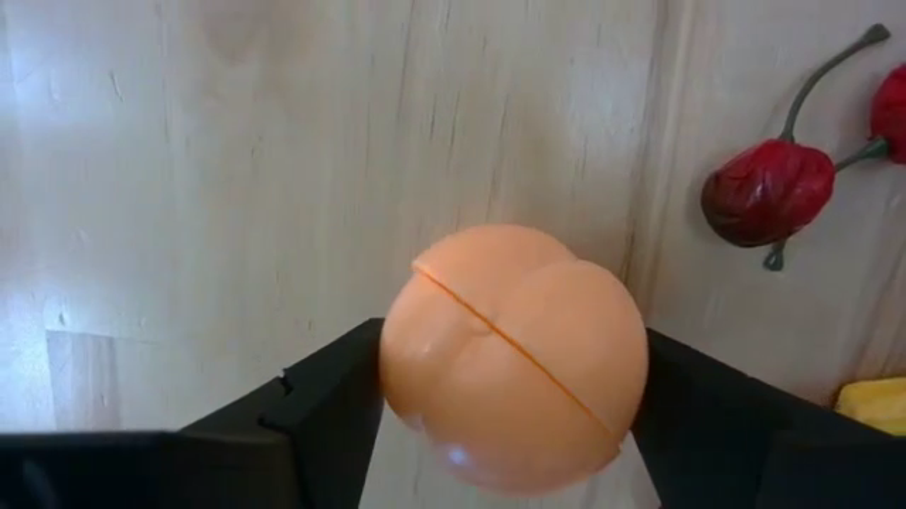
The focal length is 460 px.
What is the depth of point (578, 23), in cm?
10.3
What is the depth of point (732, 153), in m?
0.105
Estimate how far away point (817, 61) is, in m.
0.100
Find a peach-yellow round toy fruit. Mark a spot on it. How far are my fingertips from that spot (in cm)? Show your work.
Where the fingertips would meet: pixel (499, 338), depth: about 11.0 cm
Peach-yellow round toy fruit: pixel (514, 351), depth: about 7.8 cm
Forward = object depth - fingertip depth = 7.8 - 11.0 = -3.2 cm
Right of the fingertips: about 0.0 cm
Down from the fingertips: about -0.3 cm
Distance = sqrt(forward^2 + right^2 + down^2) = sqrt((-3.2)^2 + 0.0^2 + (-0.3)^2) = 3.2 cm
